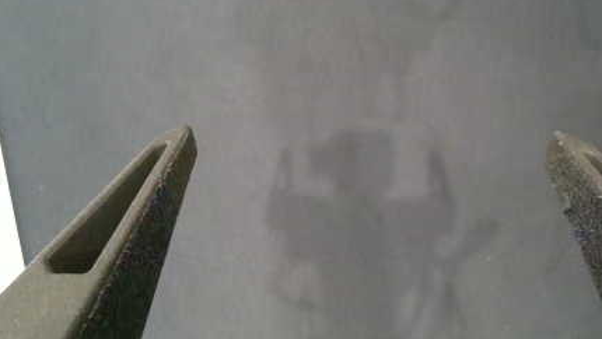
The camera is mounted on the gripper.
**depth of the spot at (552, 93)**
Maybe 30.4 cm.

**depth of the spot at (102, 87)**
Maybe 33.7 cm.

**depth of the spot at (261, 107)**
Maybe 32.7 cm.

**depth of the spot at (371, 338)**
Maybe 33.8 cm.

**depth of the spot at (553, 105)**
Maybe 30.5 cm.

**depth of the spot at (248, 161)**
Maybe 33.3 cm.

